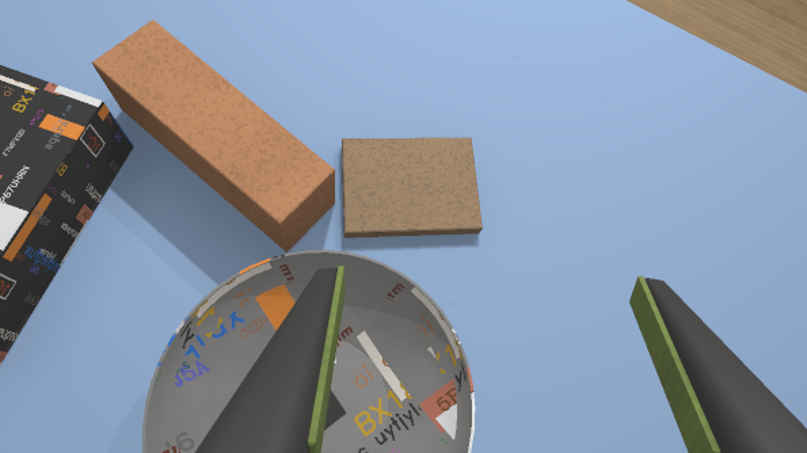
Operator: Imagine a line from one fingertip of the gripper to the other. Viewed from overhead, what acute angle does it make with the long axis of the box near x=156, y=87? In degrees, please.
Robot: 37 degrees.
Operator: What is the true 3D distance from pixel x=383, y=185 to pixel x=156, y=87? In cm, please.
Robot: 15.1 centimetres.
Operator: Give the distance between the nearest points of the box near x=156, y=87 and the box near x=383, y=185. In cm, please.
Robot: 0.6 centimetres.
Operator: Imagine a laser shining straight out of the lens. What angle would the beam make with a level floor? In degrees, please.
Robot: 70 degrees.
